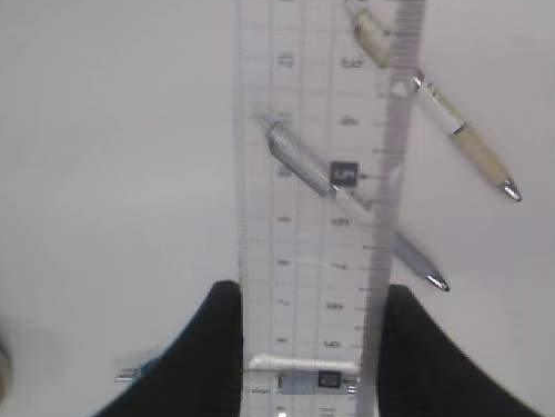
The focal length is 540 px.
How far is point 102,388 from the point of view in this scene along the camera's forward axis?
0.342m

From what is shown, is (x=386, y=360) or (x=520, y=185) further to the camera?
(x=520, y=185)

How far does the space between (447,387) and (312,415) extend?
5.3 cm

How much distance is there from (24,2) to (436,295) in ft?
0.968

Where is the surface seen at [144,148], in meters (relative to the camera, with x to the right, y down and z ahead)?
(-0.078, -0.035, 0.325)

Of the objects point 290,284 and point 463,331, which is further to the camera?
point 463,331

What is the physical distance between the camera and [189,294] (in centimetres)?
33.5

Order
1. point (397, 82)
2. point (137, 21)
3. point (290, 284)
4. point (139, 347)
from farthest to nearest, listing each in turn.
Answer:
point (139, 347)
point (137, 21)
point (290, 284)
point (397, 82)

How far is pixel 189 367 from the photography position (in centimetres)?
8.6

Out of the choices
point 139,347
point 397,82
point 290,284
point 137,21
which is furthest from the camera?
point 139,347

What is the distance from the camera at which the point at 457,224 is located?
12.86 inches

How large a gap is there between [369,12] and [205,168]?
0.247 meters

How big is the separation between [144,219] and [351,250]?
24.5 centimetres

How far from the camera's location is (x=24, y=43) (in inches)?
12.55

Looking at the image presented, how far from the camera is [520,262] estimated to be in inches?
12.96

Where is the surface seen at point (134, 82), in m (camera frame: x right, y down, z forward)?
(-0.083, -0.073, 0.320)

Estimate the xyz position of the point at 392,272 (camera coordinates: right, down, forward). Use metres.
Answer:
(0.070, 0.039, 0.330)

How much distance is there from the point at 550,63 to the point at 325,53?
11.01 inches

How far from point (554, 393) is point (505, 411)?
313 millimetres

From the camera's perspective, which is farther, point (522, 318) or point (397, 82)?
point (522, 318)

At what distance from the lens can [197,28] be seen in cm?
31.6

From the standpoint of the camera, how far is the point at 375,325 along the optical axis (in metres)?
0.104

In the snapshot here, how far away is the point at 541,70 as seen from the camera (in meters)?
0.315
